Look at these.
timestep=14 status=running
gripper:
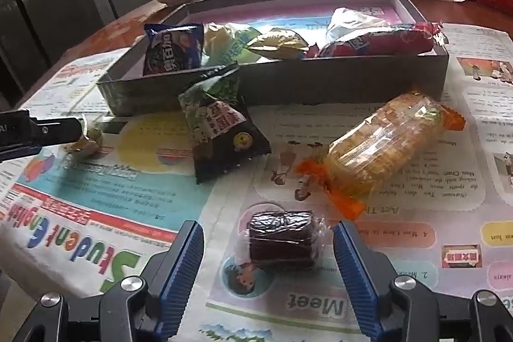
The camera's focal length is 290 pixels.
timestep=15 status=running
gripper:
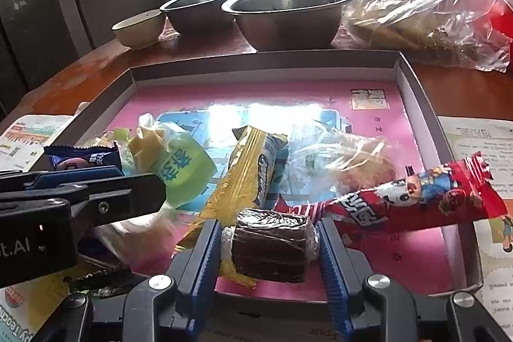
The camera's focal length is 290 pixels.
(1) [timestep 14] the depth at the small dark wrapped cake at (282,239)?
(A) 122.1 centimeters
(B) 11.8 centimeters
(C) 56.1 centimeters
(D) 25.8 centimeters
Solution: B
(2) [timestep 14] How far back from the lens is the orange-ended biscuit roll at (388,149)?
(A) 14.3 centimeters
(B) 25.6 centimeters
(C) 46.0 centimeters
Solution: A
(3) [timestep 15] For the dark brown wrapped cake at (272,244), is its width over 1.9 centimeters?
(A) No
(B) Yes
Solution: B
